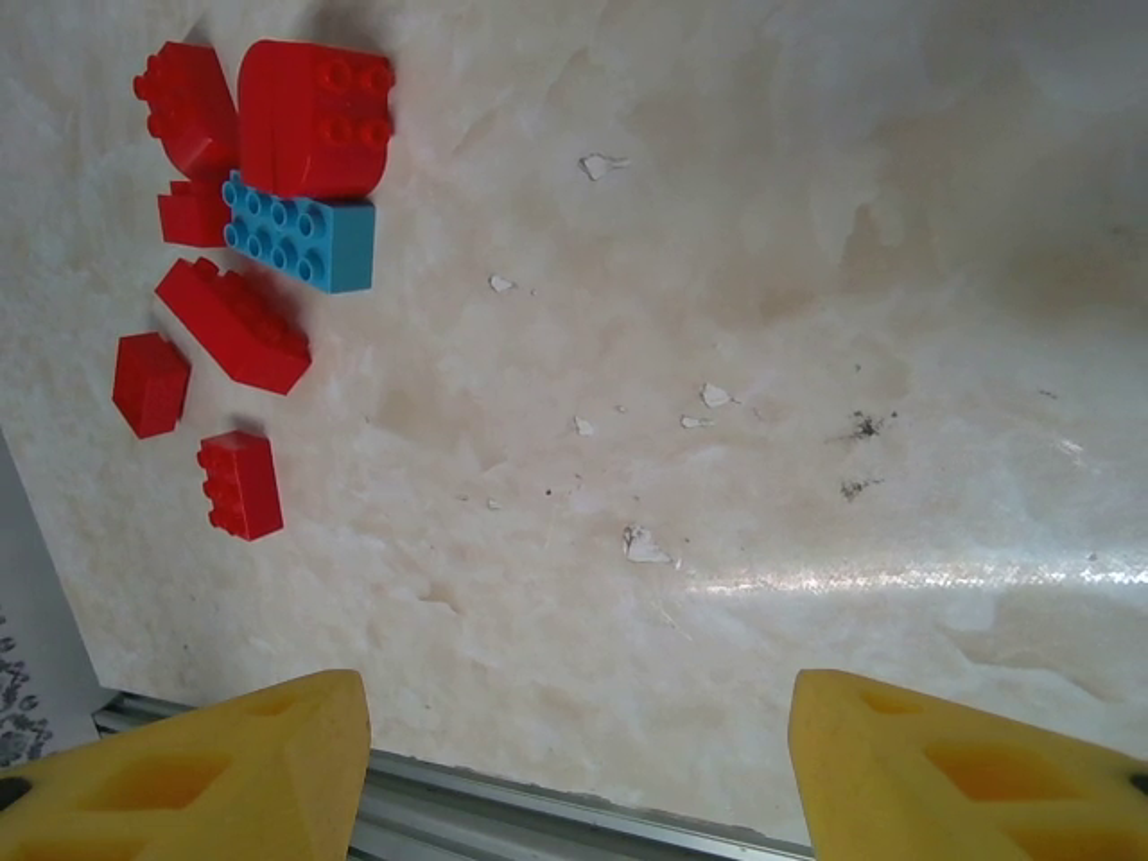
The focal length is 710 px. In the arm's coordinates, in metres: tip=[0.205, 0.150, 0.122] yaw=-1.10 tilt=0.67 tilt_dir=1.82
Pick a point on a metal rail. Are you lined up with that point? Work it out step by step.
Metal rail: at (539, 809)
Spot straight below the gripper: (847, 464)
Error right in the image ~ -0.110 m
Error up in the image ~ -0.184 m
Image right, in the arm's axes = (cos(yaw), sin(yaw)) = (cos(-1.10), sin(-1.10)) = (0.454, -0.891)
Image up, in the arm's axes = (-sin(yaw), cos(yaw)) = (0.891, 0.454)
Move = error right * image right + error up * image up = -0.110 * (0.454, -0.891) + (-0.184) * (0.891, 0.454) = (-0.214, 0.014) m
New position = tip + move = (0.205, 0.150) + (-0.214, 0.014) = (-0.009, 0.164) m
Length of the move = sqrt((-0.214)**2 + 0.014**2) = 0.214 m
Lined up (within 0.02 m)? 0.214 >= 0.02, so no
